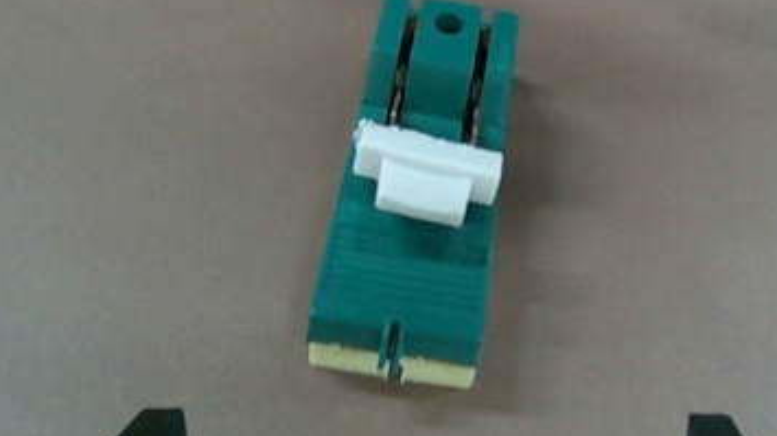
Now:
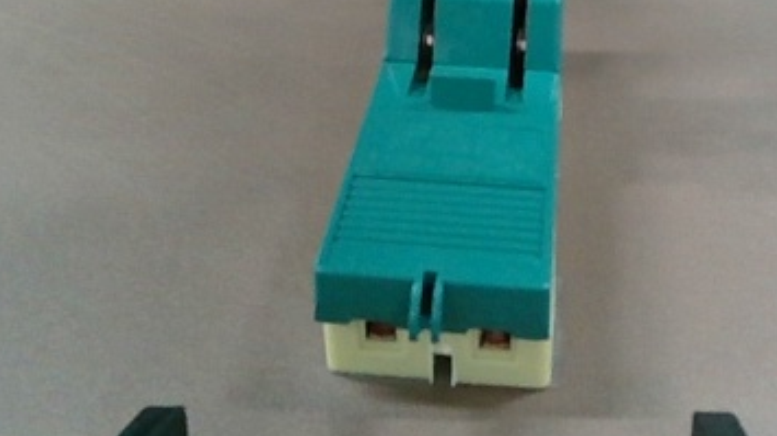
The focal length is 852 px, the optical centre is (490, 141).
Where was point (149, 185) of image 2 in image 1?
[150, 165]
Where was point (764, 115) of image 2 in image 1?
[661, 147]
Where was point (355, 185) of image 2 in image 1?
[340, 232]
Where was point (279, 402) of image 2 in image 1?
[269, 384]
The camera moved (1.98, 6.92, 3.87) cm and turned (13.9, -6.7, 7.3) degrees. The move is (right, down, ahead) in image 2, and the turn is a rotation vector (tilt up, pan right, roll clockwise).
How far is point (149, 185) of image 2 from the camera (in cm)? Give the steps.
Same point in image 1: (150, 165)
Lens distortion: small
Without the rotation = (150, 165) rotated by (-13.9, 6.7, -7.3) degrees = (268, 410)
Parallax in y = 410 - 185 = 225 px
Pixels from centre = 410 - 141 = 269 px
Depth = (focal length * move down - pixels from centre * move ahead) / parallax = (852 * 6.92 - 269 * 3.87) / 225 = (5895.84 - 1041.03) / 225 = 4854.81 / 225 = 21.6 cm
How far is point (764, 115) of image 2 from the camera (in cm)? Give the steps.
Same point in image 1: (661, 147)
Lens distortion: small
Without the rotation = (661, 147) rotated by (-13.9, 6.7, -7.3) degrees = (788, 331)
Parallax in y = 331 - 115 = 216 px
Pixels from centre = 331 - 141 = 190 px
Depth = (focal length * move down - pixels from centre * move ahead) / parallax = (852 * 6.92 - 190 * 3.87) / 216 = (5895.84 - 735.3) / 216 = 5160.54 / 216 = 23.9 cm
